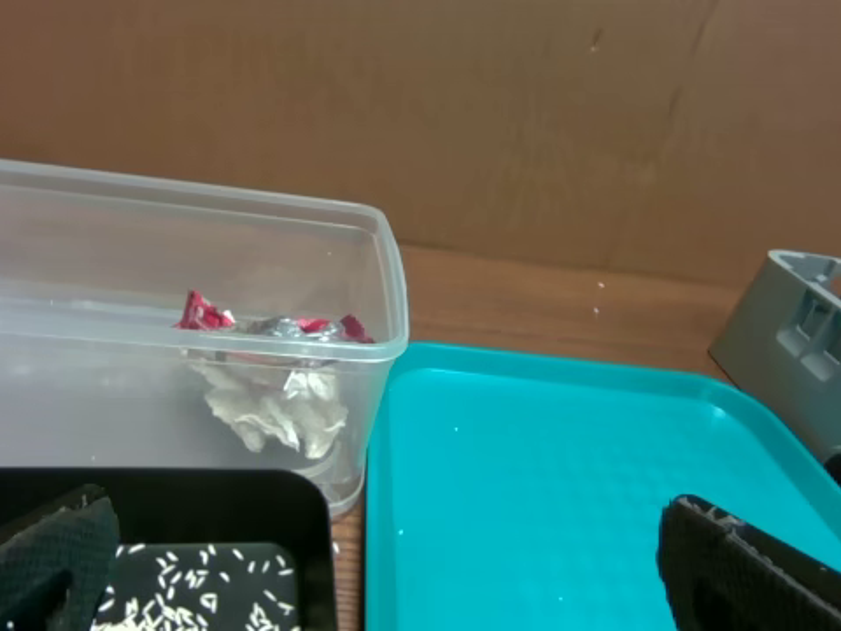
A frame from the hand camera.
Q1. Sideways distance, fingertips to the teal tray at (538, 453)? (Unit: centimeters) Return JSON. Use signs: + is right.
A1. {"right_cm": 9.5}

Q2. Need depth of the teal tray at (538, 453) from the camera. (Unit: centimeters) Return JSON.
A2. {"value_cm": 36.5}

